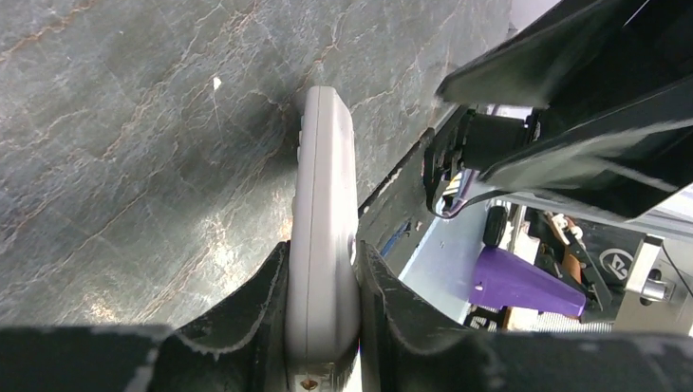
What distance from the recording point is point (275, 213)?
0.20 meters

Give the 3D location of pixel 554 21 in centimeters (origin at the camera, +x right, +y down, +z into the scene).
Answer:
(9.0, -7.5, 17.9)

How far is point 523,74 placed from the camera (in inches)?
7.55

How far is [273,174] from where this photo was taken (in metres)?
0.19

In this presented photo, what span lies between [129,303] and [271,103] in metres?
0.10

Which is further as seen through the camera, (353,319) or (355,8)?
(355,8)

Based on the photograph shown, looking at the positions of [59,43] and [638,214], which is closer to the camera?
[59,43]

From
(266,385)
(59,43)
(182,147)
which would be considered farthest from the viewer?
(182,147)

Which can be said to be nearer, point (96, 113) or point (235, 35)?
point (96, 113)

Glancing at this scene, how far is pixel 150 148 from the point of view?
0.13 metres

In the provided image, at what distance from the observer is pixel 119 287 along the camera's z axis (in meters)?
0.13

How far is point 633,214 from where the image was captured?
0.603 ft

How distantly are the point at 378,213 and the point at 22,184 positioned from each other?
24.5 cm

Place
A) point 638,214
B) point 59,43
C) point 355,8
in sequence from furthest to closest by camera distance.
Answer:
point 355,8
point 638,214
point 59,43

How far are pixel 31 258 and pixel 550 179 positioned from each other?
0.605 ft

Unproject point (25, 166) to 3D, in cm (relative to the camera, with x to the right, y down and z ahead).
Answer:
(-8.3, -0.8, 10.1)

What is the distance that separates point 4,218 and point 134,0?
0.228 feet

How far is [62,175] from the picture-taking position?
0.11 meters

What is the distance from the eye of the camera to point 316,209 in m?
0.13

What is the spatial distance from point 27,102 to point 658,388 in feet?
0.42

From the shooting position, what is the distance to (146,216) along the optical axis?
5.38 inches

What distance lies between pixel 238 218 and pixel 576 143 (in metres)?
0.14

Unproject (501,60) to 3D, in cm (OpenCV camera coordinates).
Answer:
(6.8, -6.0, 18.2)
